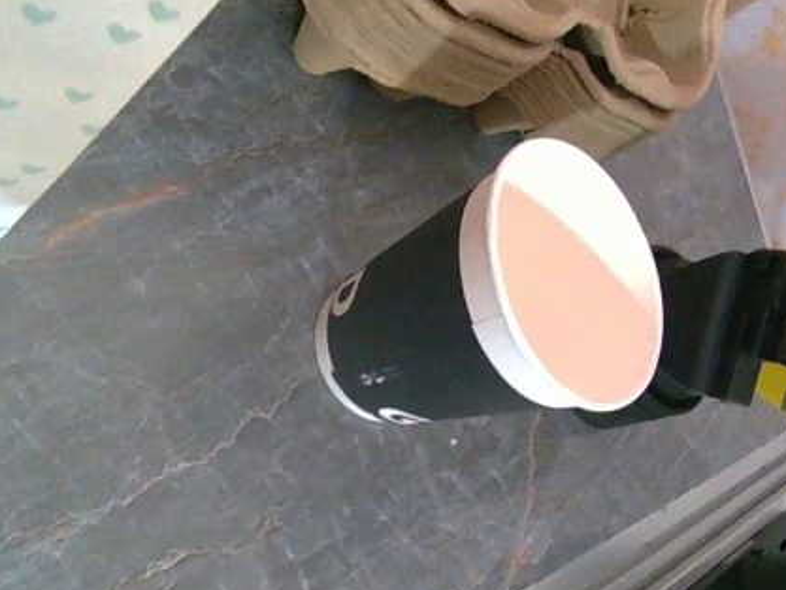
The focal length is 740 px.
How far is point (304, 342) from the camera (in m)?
0.29
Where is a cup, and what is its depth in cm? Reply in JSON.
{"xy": [519, 302], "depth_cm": 21.1}
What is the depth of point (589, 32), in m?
0.32
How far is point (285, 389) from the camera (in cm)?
27.7
